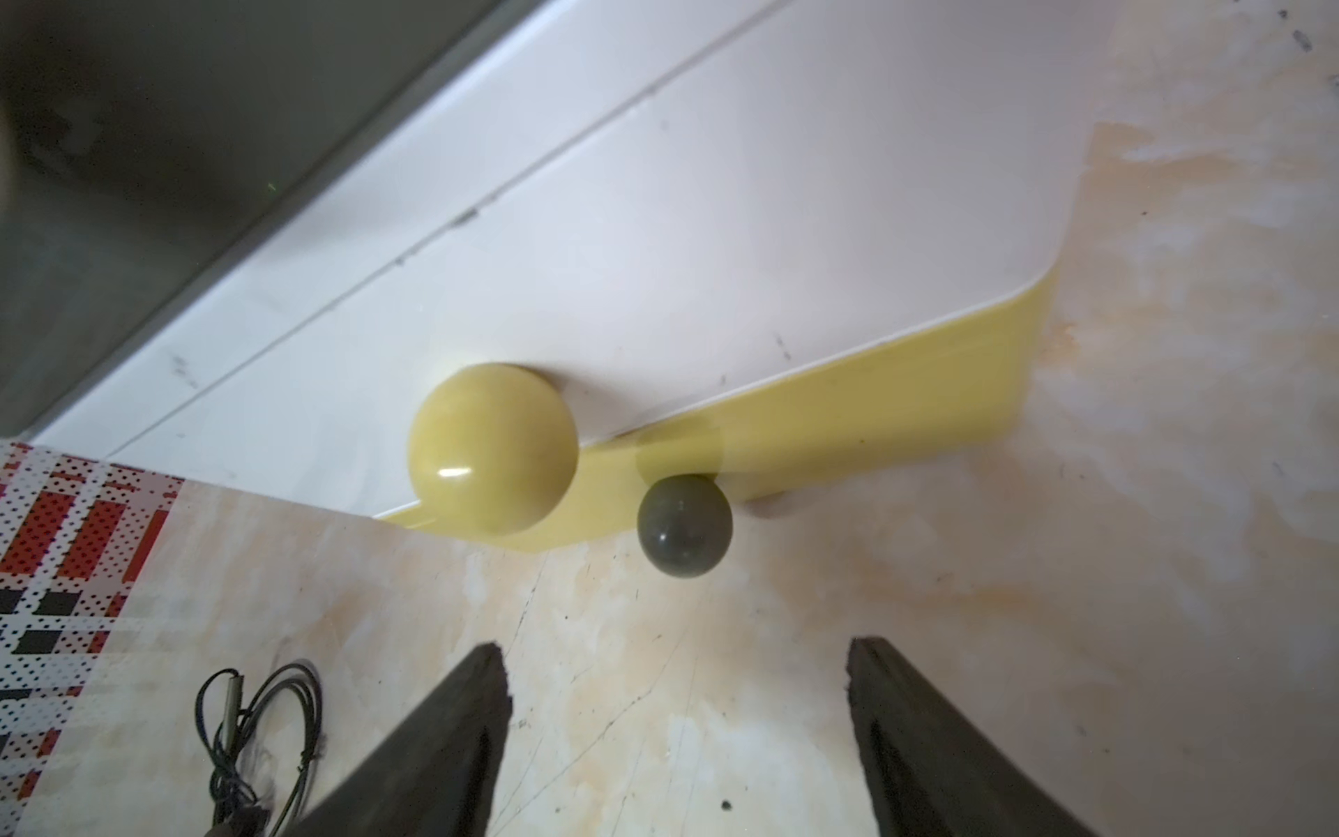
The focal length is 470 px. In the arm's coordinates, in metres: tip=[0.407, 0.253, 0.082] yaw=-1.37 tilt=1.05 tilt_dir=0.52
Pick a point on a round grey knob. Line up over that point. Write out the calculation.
Round grey knob: at (685, 524)
Going straight down, the gripper lands at: (781, 682)
Offset right in the picture ≈ -0.008 m
Offset up in the picture ≈ 0.035 m
Picture right, in the arm's axes = (cos(yaw), sin(yaw)) = (cos(-1.37), sin(-1.37)) = (0.199, -0.980)
Picture up, in the arm's axes = (-sin(yaw), cos(yaw)) = (0.980, 0.199)
Move = offset right × picture right + offset up × picture up = -0.008 × (0.199, -0.980) + 0.035 × (0.980, 0.199) = (0.033, 0.015) m
Target = tip + move = (0.407, 0.253) + (0.033, 0.015) = (0.440, 0.268) m
Length of the move = √(0.033² + 0.015²) = 0.036 m
Lined up before the move (within 0.02 m)? 0.036 ≥ 0.02, so no
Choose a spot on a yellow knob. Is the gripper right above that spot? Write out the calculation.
Yellow knob: at (495, 428)
Going straight down, the gripper lands at: (781, 682)
Offset right in the picture ≈ -0.006 m
Offset up in the picture ≈ 0.033 m
Picture right, in the arm's axes = (cos(yaw), sin(yaw)) = (cos(-1.37), sin(-1.37)) = (0.199, -0.980)
Picture up, in the arm's axes = (-sin(yaw), cos(yaw)) = (0.980, 0.199)
Move = offset right × picture right + offset up × picture up = -0.006 × (0.199, -0.980) + 0.033 × (0.980, 0.199) = (0.031, 0.012) m
Target = tip + move = (0.407, 0.253) + (0.031, 0.012) = (0.438, 0.265) m
Length of the move = √(0.031² + 0.012²) = 0.033 m
Lined up (within 0.02 m)? 0.033 ≥ 0.02, so no
